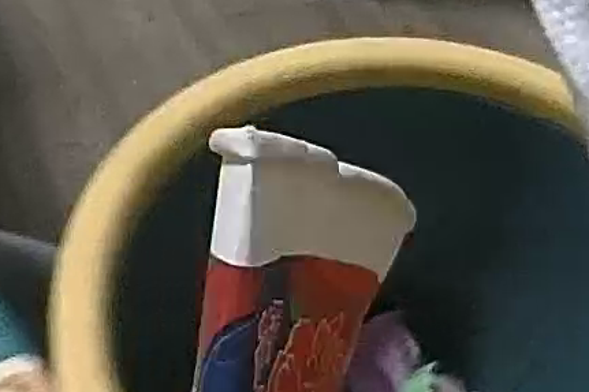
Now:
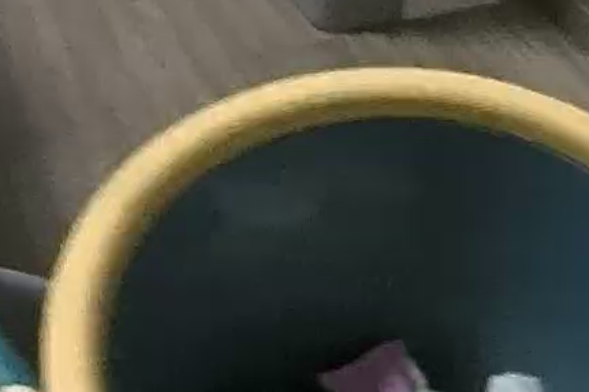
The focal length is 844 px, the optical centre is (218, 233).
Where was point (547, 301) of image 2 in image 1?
[548, 277]
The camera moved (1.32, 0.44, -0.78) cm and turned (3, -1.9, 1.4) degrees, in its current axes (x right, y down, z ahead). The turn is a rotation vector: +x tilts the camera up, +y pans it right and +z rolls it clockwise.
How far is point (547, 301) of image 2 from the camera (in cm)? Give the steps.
Match in image 1: (548, 277)
Lens distortion: too large to triangulate
Estimated depth: about 37.8 cm
